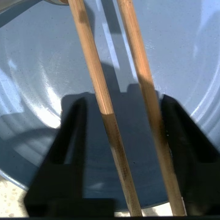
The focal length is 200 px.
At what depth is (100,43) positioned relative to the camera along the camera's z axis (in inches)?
5.10

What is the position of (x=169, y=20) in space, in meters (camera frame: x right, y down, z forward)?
(0.040, -0.061, 0.135)

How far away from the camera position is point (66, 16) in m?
0.127

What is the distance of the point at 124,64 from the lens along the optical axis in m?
0.132

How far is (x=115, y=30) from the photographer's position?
12.9cm

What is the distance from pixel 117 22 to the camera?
12.9 centimetres

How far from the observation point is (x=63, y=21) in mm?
127

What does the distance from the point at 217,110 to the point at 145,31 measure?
73 millimetres

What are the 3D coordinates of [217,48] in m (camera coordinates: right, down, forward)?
(0.073, -0.042, 0.137)

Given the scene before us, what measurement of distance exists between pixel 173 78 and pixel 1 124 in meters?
0.118

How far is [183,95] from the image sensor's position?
0.456ft

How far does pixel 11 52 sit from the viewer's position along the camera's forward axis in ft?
0.414

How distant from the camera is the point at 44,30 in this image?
0.127 meters

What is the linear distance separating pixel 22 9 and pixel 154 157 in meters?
0.129

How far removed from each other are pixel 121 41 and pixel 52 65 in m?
0.048

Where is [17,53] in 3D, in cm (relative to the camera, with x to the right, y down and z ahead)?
(-6.0, -3.6, 12.7)

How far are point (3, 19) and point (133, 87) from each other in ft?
0.305

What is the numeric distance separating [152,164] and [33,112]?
0.291 ft
